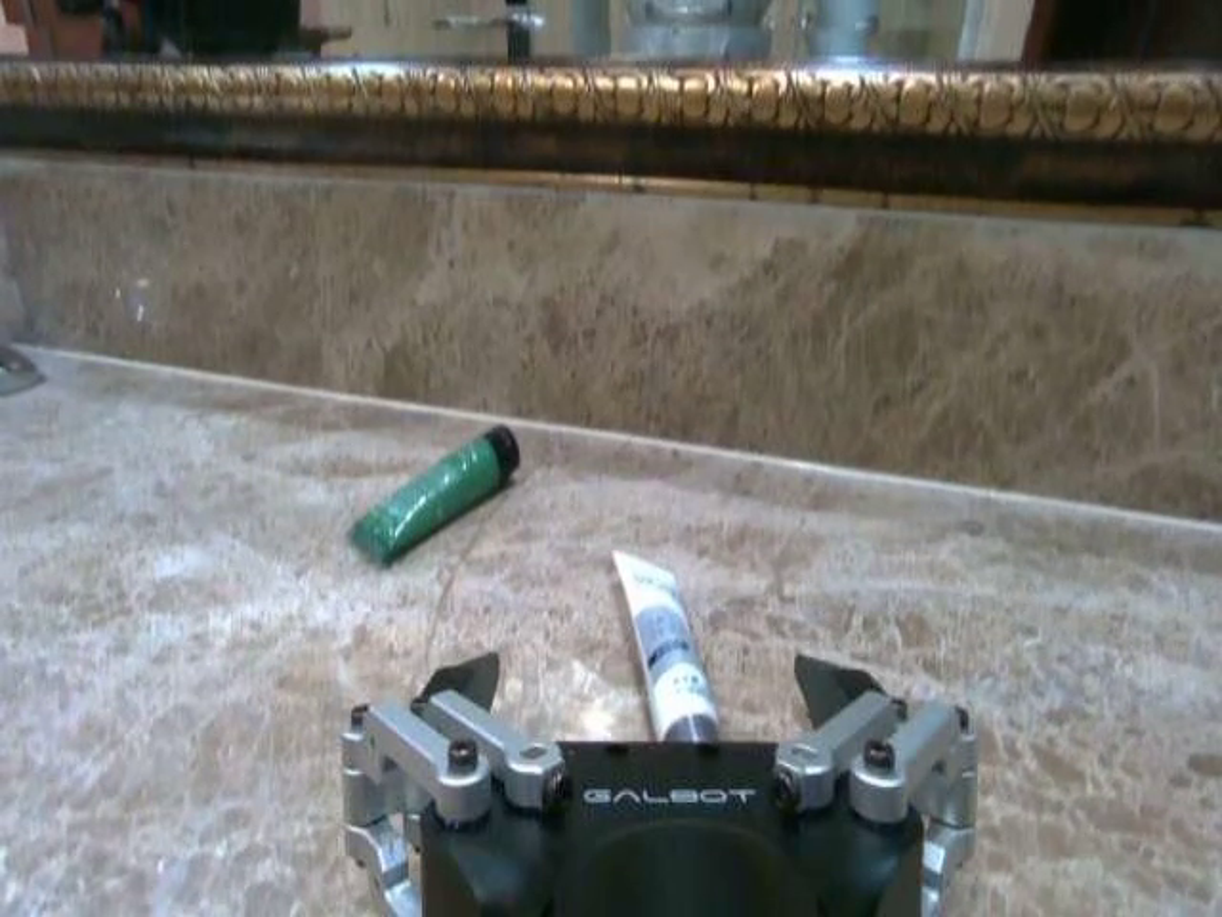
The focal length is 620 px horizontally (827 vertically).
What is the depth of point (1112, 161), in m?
0.313
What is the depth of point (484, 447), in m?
0.366
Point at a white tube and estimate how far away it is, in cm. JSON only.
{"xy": [655, 619], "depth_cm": 25.7}
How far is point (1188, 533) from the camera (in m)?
0.335
